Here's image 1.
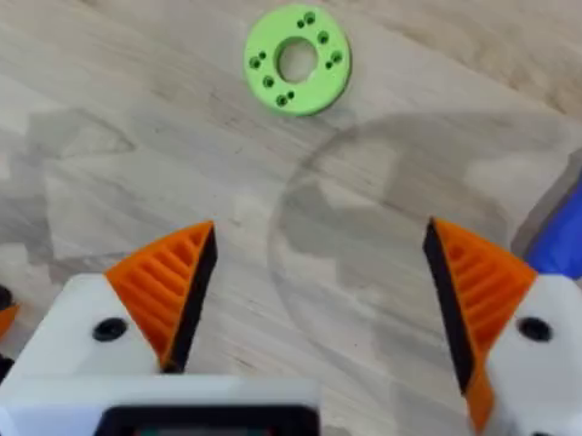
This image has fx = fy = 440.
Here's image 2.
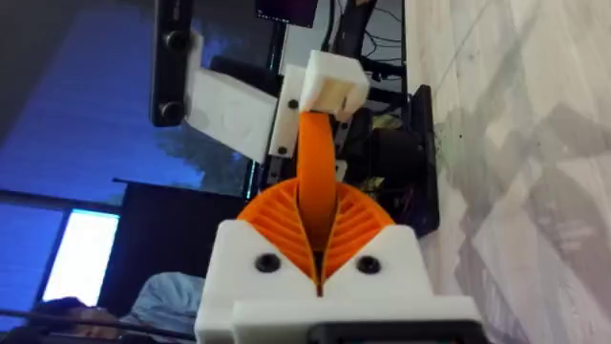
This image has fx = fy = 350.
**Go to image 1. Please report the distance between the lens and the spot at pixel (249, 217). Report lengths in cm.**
41.8

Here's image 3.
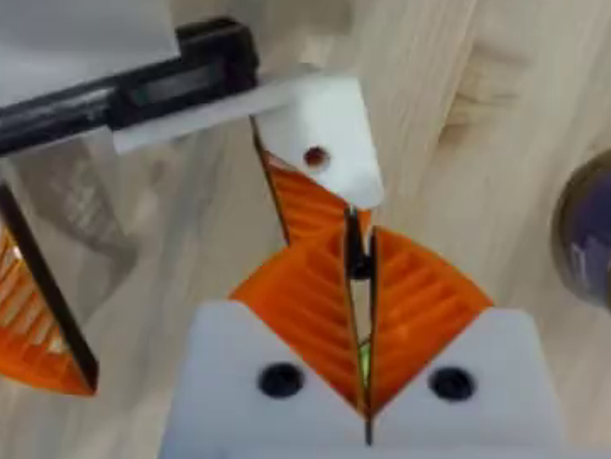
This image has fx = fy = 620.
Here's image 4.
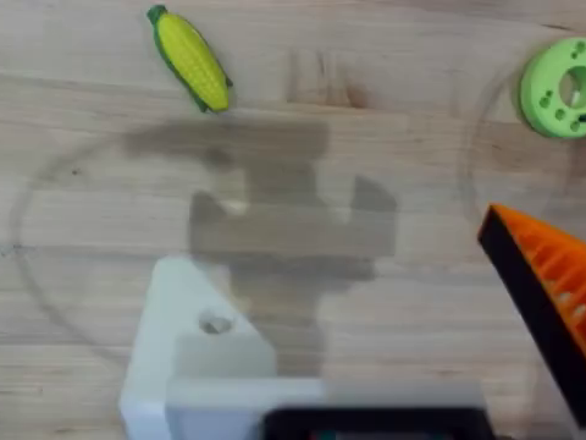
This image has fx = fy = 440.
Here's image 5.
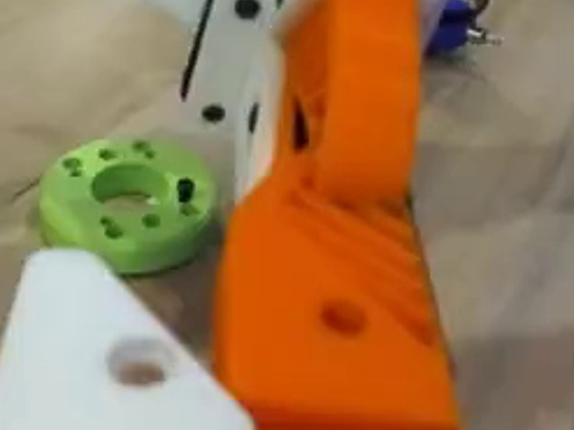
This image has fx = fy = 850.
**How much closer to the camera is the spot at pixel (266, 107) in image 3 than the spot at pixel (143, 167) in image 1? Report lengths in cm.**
21.9

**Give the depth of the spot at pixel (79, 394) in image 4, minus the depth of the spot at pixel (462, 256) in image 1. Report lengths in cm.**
22.4

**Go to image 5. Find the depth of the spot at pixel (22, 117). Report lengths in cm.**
48.8

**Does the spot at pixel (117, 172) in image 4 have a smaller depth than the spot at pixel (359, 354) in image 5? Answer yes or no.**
no

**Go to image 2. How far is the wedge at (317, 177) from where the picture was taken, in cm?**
17.4

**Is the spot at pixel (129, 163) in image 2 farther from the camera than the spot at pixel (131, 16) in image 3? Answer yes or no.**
yes

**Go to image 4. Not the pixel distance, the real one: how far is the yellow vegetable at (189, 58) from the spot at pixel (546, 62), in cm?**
32.6

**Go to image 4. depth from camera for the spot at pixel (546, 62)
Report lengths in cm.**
42.5

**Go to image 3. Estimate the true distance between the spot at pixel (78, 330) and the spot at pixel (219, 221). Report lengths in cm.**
17.6

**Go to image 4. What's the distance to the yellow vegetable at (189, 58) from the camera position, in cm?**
36.8

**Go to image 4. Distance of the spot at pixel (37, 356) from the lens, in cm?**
37.3

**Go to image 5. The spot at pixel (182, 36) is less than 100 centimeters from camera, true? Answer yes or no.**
yes

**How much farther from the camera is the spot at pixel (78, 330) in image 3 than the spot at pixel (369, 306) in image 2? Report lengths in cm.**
14.5

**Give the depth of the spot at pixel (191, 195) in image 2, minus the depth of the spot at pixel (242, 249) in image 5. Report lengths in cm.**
181.1

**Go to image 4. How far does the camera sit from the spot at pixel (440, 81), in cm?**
43.7

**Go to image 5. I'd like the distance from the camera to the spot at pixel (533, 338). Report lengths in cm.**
39.4

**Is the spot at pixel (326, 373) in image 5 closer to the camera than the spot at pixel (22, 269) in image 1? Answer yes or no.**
yes

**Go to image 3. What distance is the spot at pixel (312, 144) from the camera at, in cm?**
22.6

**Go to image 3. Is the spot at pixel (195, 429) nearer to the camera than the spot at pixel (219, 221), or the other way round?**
spot at pixel (195, 429)

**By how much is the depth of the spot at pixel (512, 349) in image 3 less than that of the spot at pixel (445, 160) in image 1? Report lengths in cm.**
23.5

